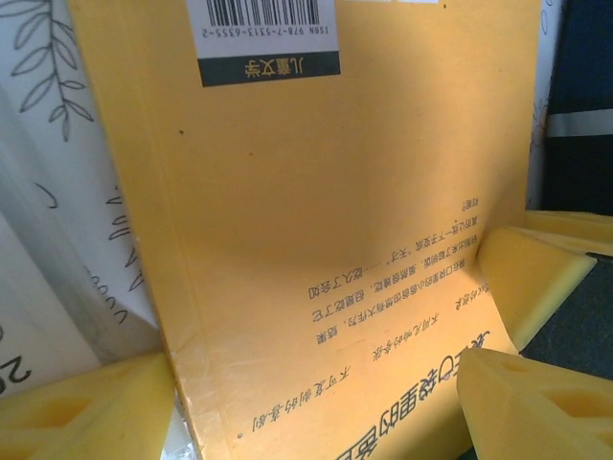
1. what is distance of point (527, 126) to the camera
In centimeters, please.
13.9 cm
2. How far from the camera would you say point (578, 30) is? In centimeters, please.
15.6 cm
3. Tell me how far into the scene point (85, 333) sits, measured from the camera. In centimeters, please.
8.4 cm
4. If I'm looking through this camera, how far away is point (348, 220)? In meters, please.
0.100 m
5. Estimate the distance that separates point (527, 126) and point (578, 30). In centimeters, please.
5.7 cm
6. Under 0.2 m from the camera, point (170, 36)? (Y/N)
Y
